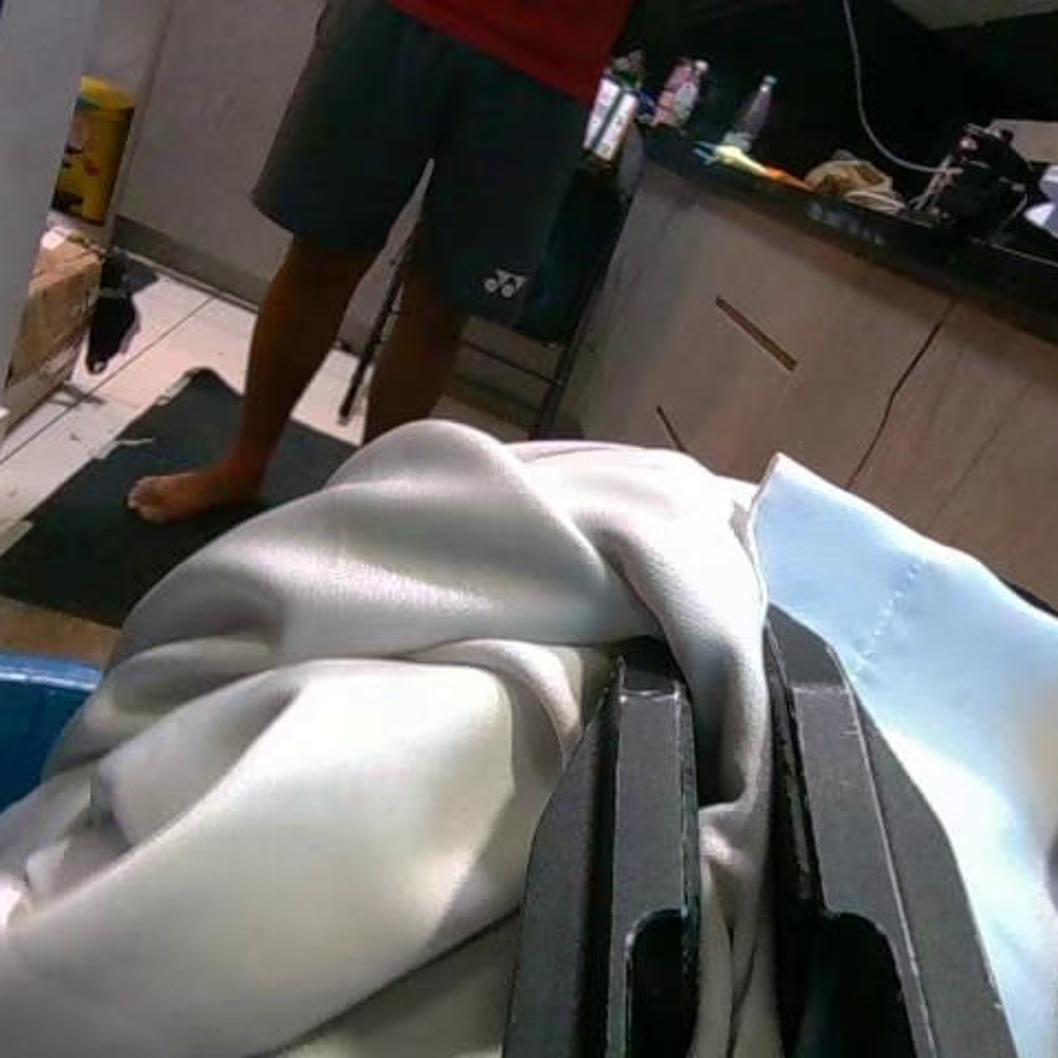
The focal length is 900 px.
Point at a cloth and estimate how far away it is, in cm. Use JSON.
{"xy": [395, 98], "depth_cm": 106.2}
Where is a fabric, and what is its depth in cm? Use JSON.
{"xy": [556, 42], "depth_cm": 106.7}
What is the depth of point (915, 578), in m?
0.127
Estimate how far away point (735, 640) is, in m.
0.090
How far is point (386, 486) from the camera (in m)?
0.117
